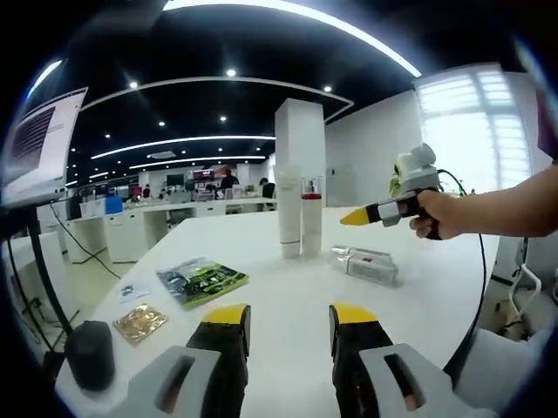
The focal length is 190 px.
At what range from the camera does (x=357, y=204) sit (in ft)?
10.58

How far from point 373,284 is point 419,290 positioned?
75 mm

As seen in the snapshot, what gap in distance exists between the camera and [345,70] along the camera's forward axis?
6.341ft

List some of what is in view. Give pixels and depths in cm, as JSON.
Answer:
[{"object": "red-collared pump bottle", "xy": [311, 217], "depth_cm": 36.9}, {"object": "tall white tube", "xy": [289, 218], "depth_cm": 36.3}]

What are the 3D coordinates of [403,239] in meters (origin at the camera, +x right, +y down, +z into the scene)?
(0.340, 0.054, 0.463)

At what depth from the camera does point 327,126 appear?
385.7cm

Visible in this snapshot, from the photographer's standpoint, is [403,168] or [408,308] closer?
[408,308]

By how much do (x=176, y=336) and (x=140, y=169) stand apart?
673.6 cm

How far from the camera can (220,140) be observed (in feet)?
15.70

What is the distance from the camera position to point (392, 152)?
7.857 ft

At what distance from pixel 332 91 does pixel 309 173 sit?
1.57m

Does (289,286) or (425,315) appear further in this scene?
(289,286)

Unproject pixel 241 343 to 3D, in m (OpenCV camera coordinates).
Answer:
(-0.021, 0.057, 0.070)

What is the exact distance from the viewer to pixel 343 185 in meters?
3.52

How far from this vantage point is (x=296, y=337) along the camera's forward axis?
6.02 inches

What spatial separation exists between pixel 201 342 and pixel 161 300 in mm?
193

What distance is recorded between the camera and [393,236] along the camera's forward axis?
502 mm

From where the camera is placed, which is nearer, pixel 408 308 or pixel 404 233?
pixel 408 308
